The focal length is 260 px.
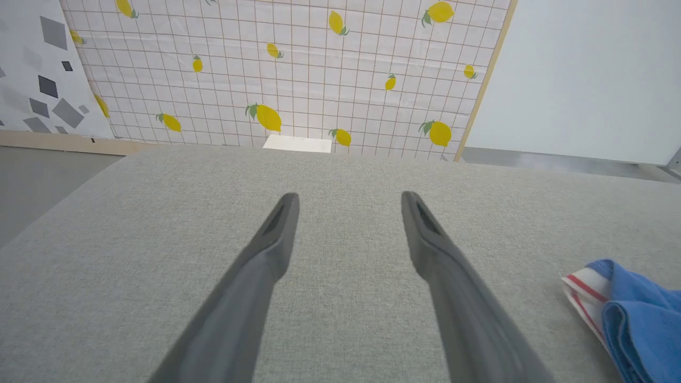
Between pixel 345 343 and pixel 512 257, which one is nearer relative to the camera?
pixel 345 343

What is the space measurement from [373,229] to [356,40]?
663mm

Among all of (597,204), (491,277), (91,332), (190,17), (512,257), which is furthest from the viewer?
(190,17)

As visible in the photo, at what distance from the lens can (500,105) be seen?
3.372 ft

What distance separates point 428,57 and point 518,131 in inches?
24.18

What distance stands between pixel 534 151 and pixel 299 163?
1.216 meters

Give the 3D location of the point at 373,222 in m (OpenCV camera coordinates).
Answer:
(0.036, 0.043, 0.278)

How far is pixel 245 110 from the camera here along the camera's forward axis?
0.874 m

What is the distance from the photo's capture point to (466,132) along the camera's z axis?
90.0cm

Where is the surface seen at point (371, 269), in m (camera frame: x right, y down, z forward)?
(0.028, 0.077, 0.227)

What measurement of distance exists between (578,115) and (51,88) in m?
1.992

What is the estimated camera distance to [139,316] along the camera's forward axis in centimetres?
18.4

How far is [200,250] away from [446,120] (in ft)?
2.806

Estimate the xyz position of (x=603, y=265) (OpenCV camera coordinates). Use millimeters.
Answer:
(214, 68, 199)

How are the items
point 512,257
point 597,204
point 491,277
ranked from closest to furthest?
point 491,277 < point 512,257 < point 597,204

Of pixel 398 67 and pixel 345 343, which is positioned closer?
pixel 345 343

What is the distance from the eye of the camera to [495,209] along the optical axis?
0.312 meters

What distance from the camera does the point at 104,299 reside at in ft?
0.631

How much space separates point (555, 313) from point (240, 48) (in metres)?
0.885

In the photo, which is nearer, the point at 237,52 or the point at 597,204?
the point at 597,204

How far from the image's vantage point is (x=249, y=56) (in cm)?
77.4

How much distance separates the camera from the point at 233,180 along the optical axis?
33.1 cm

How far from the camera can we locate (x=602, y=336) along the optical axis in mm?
177
